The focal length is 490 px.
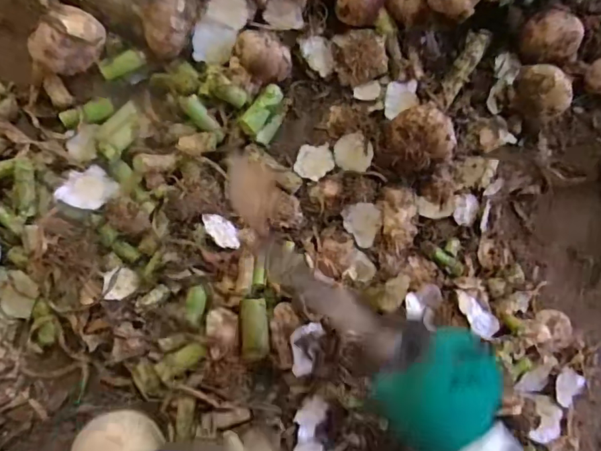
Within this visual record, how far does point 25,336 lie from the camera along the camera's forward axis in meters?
0.460

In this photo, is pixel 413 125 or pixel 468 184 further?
pixel 468 184

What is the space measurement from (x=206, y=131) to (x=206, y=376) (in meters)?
0.227

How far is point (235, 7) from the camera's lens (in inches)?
18.22

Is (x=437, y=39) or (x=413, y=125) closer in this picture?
(x=413, y=125)

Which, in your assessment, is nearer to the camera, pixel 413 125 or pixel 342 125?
pixel 413 125

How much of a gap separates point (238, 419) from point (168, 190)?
0.721ft

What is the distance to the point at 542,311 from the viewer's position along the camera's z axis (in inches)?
19.92

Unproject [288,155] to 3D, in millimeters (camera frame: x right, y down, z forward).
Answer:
(-12, -71, 496)

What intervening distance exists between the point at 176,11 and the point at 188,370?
12.62 inches

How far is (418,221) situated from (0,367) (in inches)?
16.57

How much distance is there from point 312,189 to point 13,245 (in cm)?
28.8

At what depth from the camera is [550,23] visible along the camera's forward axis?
476 millimetres

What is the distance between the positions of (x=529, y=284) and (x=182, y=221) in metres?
0.359

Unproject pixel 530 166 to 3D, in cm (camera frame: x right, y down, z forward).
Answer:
(24.4, -6.2, 51.9)

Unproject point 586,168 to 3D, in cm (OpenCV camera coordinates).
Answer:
(31.3, -6.3, 53.6)

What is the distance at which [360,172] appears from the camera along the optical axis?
494 millimetres

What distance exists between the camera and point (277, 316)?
45.6 centimetres

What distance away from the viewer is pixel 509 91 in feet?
1.676

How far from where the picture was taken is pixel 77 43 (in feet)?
1.439

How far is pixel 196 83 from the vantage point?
0.467 metres
